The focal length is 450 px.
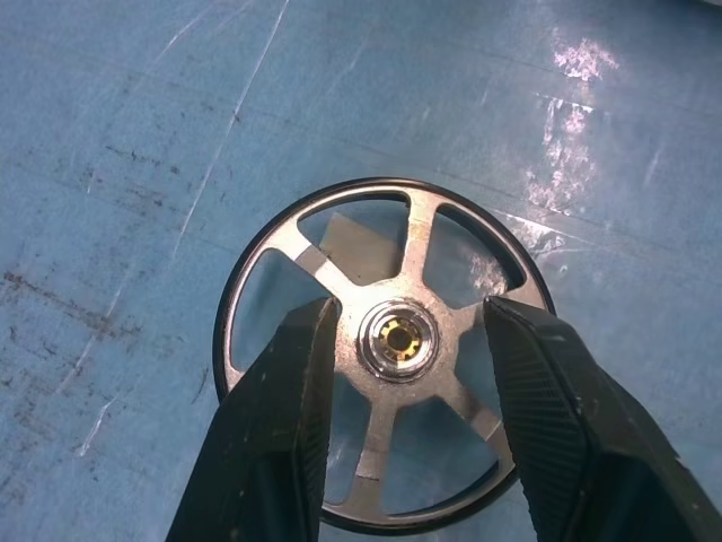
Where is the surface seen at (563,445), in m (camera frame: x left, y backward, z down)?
(-0.030, -0.067, 0.026)

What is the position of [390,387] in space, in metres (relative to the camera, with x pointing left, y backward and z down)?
(-0.007, -0.110, 0.028)

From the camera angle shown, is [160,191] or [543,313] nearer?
[543,313]

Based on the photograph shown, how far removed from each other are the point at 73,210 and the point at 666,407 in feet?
0.669

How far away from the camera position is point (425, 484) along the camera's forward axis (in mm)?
115

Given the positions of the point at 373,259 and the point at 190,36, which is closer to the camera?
the point at 373,259

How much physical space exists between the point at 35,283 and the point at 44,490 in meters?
0.072

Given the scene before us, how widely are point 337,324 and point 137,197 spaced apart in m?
0.100

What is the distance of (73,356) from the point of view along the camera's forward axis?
154 millimetres

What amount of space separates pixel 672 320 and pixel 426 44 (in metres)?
0.114

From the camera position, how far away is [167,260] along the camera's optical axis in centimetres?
15.3

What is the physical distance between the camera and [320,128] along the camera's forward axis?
0.150 m

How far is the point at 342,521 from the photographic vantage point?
0.111 meters

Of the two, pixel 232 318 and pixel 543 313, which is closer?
pixel 543 313

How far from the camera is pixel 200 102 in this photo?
0.158 meters

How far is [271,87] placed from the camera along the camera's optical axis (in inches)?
6.09

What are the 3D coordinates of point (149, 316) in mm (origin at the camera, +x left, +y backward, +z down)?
(74, -152, 14)

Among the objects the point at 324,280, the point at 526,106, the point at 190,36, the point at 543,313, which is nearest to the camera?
the point at 543,313

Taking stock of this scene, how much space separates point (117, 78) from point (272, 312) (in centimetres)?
11.1

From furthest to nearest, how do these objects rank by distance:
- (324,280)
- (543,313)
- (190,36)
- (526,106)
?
(190,36) → (526,106) → (324,280) → (543,313)

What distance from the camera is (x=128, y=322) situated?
15.3 centimetres

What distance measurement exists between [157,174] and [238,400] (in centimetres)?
11.7

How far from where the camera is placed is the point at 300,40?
0.506 feet
